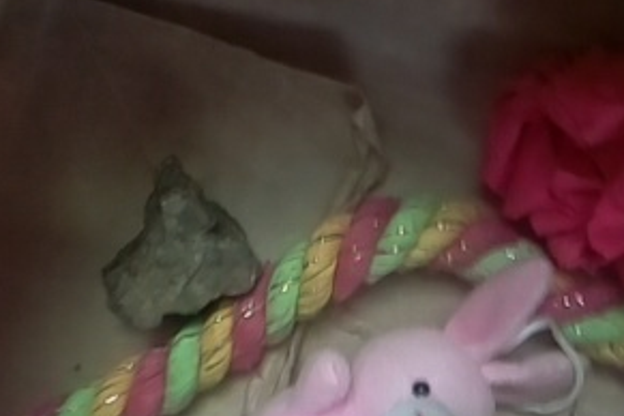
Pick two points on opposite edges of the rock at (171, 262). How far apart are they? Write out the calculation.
True size ~ 3.4 cm
Edges: (119, 314), (223, 211)
Size in pixels = sqrt((223 - 119)**2 + (314 - 211)**2) = 146 px
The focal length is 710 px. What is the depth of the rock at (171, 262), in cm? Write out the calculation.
Distance from the camera = focal length * true size / size in pixels = 710 * 3.4 / 146 = 16.5 cm
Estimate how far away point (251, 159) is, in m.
0.19
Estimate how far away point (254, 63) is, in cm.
18.6
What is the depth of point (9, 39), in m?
0.19
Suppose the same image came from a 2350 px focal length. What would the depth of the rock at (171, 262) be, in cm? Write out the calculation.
Distance from the camera = focal length * true size / size in pixels = 2350 * 3.4 / 146 = 54.7 cm
